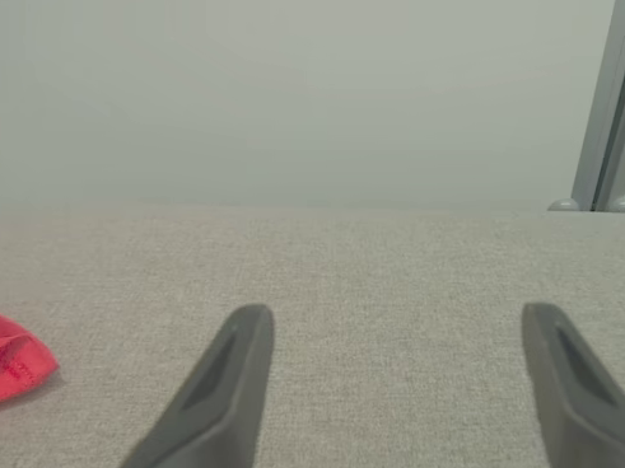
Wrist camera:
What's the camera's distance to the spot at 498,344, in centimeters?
28.8 centimeters.
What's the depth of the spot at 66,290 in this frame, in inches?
13.9 inches.
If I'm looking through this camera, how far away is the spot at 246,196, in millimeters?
754 millimeters.
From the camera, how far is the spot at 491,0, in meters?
0.624 meters.
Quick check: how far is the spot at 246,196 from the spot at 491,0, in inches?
13.6 inches.
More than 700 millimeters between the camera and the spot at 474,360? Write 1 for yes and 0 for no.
0
